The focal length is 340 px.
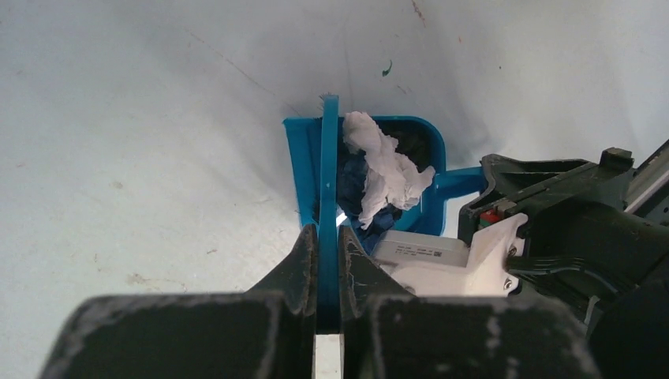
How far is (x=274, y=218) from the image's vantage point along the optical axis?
25.9 cm

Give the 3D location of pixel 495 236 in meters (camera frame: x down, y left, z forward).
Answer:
(0.019, -0.067, 0.142)

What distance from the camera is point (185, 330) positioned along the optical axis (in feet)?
0.11

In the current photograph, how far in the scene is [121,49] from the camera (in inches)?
8.01

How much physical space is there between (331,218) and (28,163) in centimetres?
21.2

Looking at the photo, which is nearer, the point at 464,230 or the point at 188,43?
the point at 464,230

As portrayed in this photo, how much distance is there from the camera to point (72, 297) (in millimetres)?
237

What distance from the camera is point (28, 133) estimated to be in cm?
20.4

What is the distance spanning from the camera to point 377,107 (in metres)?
0.26

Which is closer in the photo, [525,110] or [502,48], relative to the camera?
[502,48]

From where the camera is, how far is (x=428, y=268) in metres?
0.13

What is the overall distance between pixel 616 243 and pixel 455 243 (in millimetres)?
70

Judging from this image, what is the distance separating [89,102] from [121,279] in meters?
0.12

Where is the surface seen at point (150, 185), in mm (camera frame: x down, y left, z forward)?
(-4, 127, 230)

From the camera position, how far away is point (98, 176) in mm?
220

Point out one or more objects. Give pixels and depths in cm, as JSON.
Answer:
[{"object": "brush", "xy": [329, 158], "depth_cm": 11.4}, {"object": "paper scraps", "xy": [379, 178], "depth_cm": 20.8}]

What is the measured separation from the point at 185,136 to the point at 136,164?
36 millimetres

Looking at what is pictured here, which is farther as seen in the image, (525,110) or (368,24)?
(525,110)
